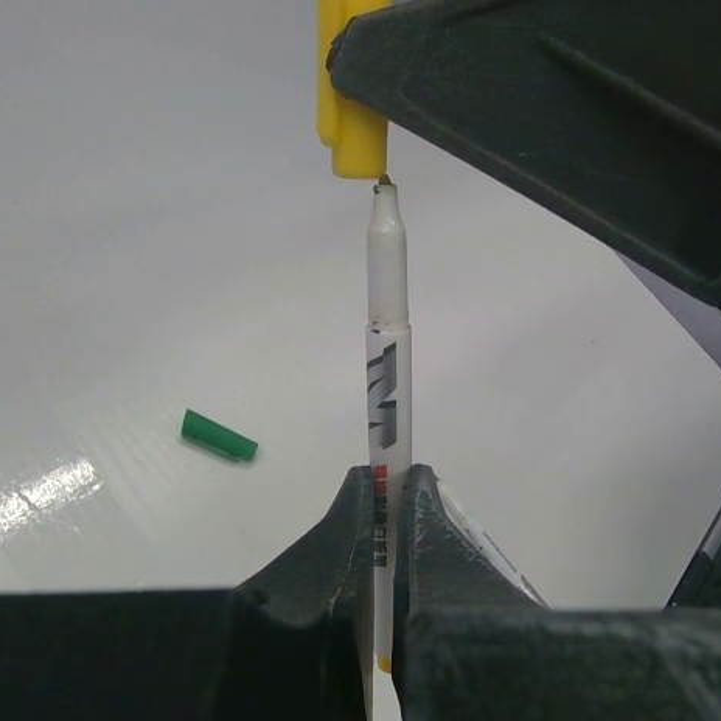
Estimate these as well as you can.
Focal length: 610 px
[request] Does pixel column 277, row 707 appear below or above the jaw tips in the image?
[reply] Below.
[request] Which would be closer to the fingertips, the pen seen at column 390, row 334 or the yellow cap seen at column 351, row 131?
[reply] The pen.
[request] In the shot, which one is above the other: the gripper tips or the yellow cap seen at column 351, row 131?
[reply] The yellow cap seen at column 351, row 131.
